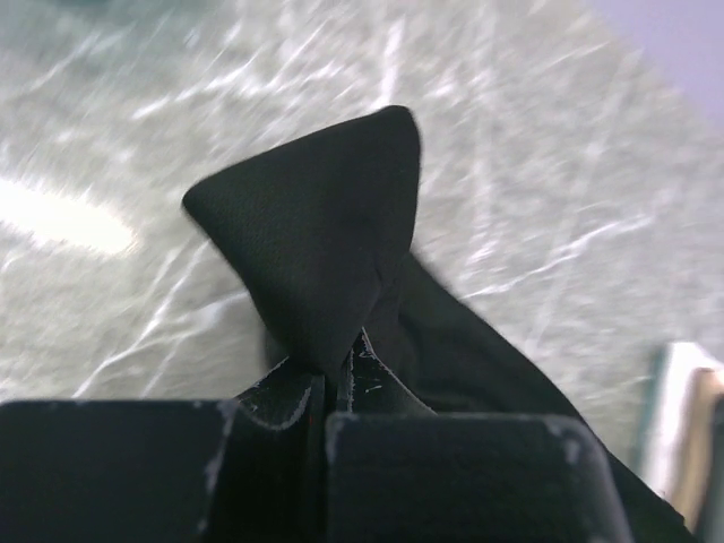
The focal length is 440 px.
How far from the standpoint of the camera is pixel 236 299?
296mm

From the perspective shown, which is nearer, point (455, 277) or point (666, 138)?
point (455, 277)

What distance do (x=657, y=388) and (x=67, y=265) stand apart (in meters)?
0.596

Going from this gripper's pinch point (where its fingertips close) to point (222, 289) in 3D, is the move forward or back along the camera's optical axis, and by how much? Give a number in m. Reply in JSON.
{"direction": "forward", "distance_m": 0.142}

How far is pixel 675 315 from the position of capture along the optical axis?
56.2 centimetres

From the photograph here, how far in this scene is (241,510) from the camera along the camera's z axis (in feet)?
0.140

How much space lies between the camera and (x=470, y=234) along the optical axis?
398 millimetres

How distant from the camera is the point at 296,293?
0.394 ft

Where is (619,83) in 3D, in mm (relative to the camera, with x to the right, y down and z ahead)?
(309, -229, 523)

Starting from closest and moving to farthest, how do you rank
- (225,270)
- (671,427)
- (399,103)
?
(225,270) → (399,103) → (671,427)

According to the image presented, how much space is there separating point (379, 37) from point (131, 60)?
0.627ft

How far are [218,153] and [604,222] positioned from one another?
0.422m

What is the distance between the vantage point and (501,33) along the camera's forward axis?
430mm

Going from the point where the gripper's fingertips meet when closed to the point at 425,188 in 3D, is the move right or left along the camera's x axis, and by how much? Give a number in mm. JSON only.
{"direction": "right", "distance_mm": 62}

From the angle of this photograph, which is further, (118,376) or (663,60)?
(663,60)

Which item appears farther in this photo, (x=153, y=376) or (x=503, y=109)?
(x=503, y=109)

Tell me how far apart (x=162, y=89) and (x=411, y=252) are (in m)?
0.212

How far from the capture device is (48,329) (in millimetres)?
245

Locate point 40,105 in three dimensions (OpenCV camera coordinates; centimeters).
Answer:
(-18.1, -9.5, 24.8)

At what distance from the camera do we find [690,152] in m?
0.598

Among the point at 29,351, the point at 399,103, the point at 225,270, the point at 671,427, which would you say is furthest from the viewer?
the point at 671,427

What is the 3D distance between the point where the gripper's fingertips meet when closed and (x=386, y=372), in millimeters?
55

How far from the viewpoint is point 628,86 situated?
0.532 meters

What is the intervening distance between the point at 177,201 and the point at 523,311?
32.1 centimetres

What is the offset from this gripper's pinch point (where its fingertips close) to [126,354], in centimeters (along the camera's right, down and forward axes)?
(-13.4, 3.0, 11.4)

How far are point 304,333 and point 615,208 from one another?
0.507m

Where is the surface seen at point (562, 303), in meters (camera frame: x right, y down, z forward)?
(0.209, 0.030, 0.456)
